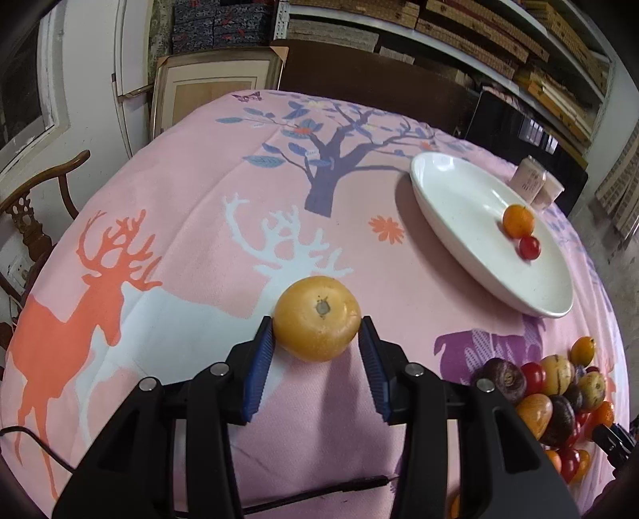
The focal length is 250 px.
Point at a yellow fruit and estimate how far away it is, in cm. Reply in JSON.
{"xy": [318, 318], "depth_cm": 10.5}
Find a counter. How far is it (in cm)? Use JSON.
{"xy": [200, 224], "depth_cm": 16.4}
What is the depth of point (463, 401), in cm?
6.3
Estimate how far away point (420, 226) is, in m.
0.218
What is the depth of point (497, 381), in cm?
11.2
